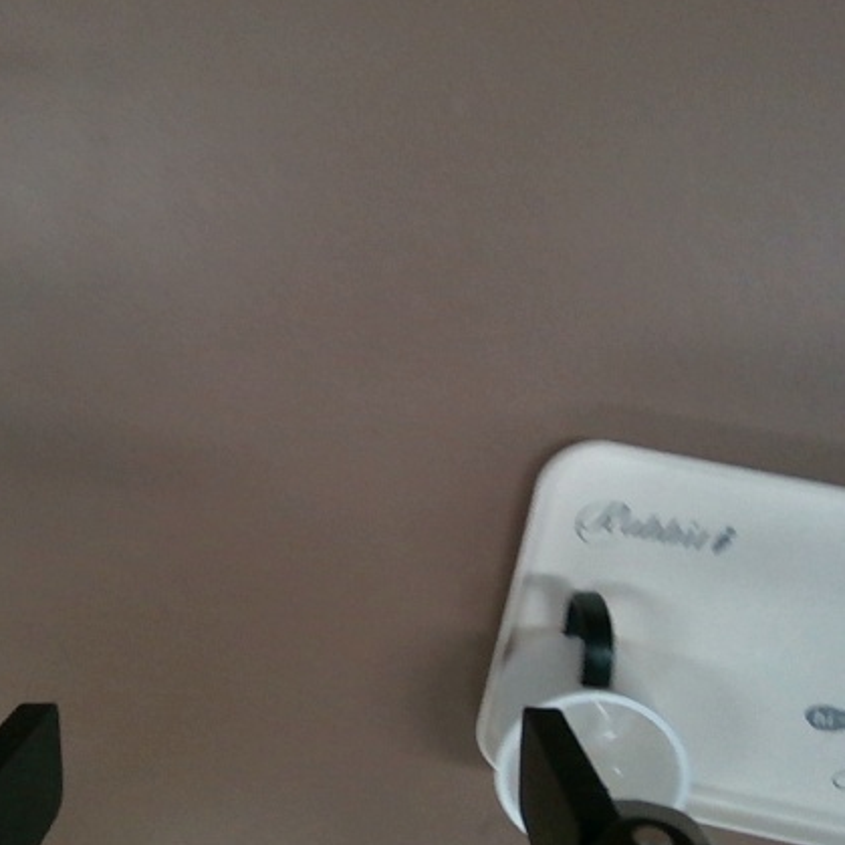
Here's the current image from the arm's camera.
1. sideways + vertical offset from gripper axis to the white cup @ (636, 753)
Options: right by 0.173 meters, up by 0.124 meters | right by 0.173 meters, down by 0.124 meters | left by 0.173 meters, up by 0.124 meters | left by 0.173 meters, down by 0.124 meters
right by 0.173 meters, down by 0.124 meters
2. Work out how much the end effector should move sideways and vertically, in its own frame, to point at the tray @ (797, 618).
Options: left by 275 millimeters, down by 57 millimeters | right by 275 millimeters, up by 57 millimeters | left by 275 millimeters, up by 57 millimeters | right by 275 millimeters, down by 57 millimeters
right by 275 millimeters, down by 57 millimeters
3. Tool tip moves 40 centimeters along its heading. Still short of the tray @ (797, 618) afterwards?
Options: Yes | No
No
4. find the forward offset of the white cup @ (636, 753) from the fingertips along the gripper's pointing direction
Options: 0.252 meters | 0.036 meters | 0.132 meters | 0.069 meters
0.252 meters
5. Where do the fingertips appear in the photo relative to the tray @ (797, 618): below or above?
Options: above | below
below
